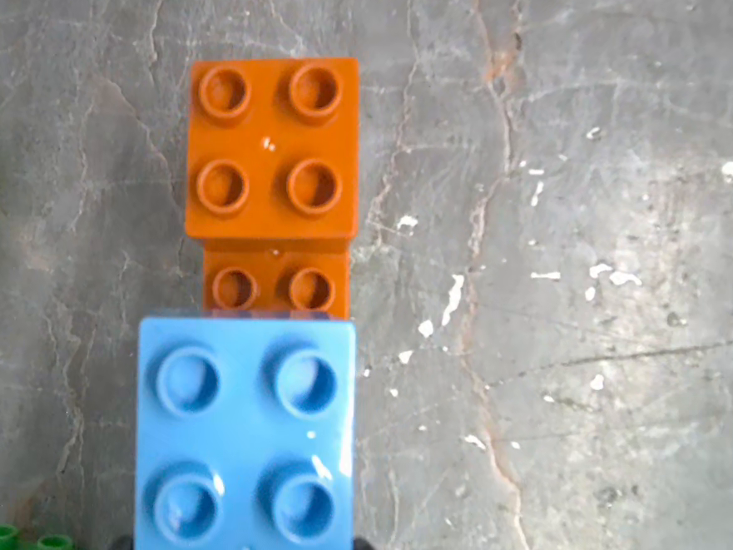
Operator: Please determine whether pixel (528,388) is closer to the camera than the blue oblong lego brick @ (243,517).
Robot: no
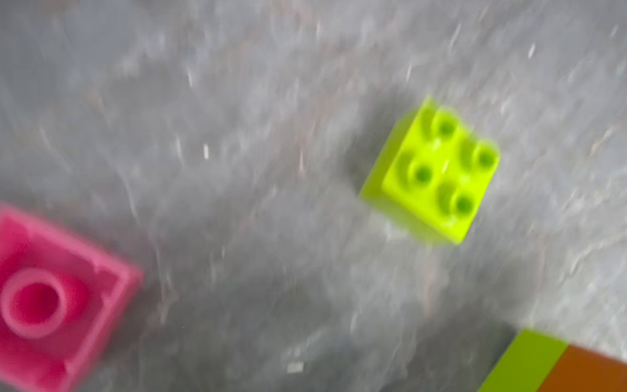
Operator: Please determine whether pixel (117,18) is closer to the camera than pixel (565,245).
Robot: yes
